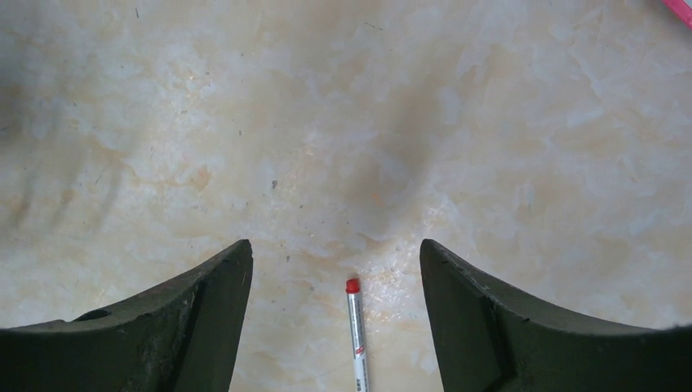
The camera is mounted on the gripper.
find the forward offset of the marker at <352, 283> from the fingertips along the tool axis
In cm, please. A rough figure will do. 4
